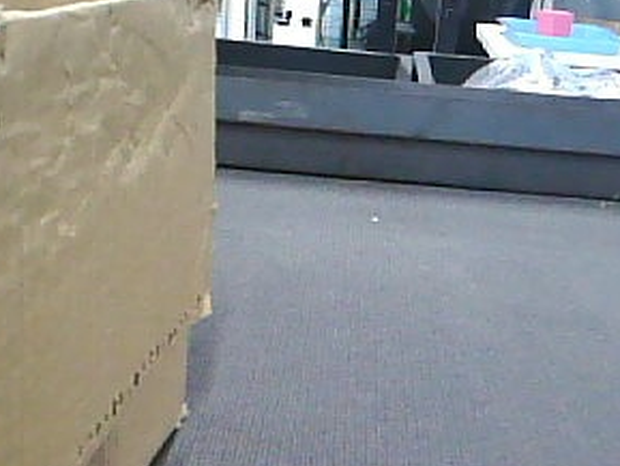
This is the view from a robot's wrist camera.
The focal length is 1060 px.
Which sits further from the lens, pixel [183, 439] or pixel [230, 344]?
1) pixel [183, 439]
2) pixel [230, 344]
2
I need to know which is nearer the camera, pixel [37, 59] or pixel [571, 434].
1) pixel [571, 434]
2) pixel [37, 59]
2
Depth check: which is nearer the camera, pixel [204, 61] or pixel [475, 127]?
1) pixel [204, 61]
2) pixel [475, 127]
1
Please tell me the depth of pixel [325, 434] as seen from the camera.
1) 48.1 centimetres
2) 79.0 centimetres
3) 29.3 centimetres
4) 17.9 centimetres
1
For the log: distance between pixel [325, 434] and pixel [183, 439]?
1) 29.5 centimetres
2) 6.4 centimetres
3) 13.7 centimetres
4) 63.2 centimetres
2
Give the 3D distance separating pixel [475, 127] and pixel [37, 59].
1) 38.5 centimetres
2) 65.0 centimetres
2
